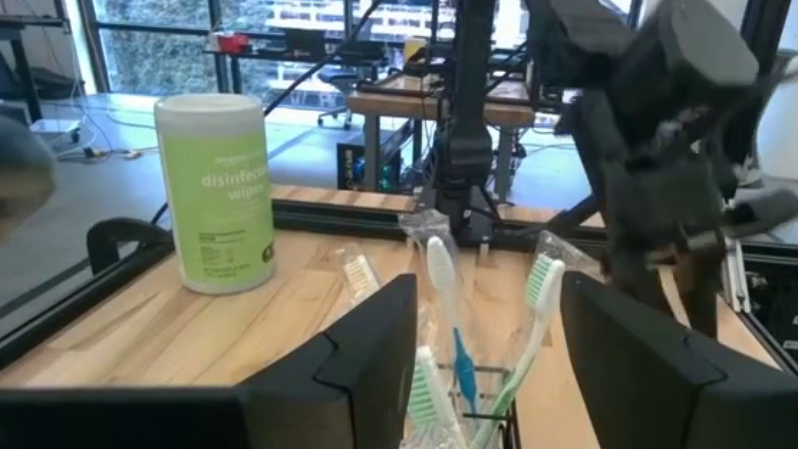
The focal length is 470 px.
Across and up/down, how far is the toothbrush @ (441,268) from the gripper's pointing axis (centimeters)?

Left: 1.6 cm / down: 6.1 cm

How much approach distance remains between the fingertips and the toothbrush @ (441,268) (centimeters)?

About 12.9 cm

